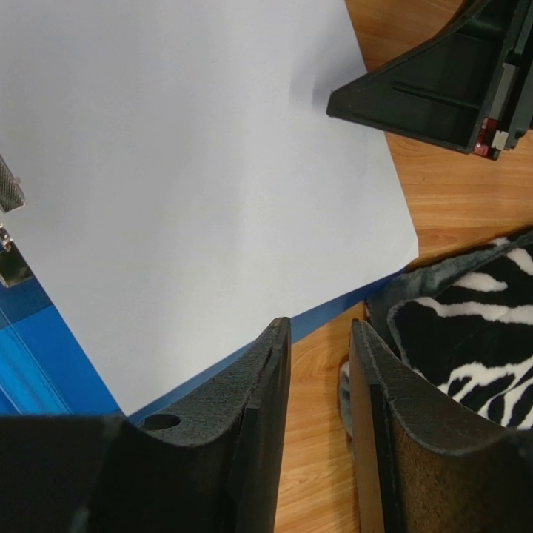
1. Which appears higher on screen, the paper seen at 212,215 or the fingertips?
The paper seen at 212,215.
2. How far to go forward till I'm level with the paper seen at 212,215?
Roughly 0.118 m.
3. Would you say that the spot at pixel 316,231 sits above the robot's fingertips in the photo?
Yes.
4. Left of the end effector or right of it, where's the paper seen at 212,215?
Left.
